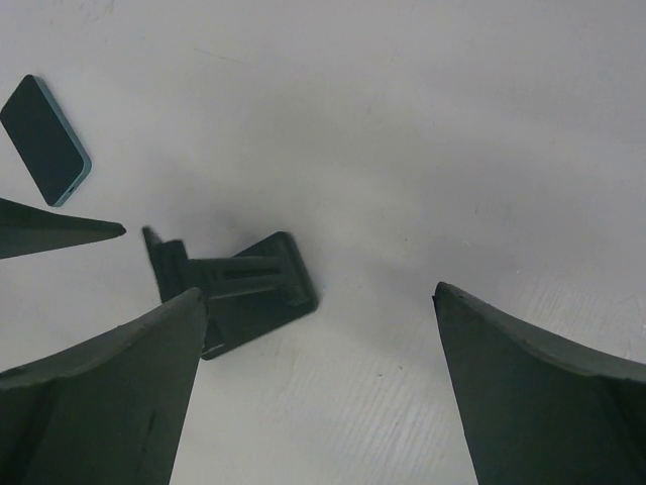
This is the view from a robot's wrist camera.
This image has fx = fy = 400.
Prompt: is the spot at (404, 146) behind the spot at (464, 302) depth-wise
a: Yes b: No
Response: a: Yes

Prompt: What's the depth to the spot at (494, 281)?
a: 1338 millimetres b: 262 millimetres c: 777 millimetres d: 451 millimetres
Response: b: 262 millimetres

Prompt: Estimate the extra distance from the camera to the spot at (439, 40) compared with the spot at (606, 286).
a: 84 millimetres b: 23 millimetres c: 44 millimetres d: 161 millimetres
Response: c: 44 millimetres

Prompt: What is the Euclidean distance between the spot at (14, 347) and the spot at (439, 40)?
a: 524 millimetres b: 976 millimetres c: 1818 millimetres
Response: a: 524 millimetres

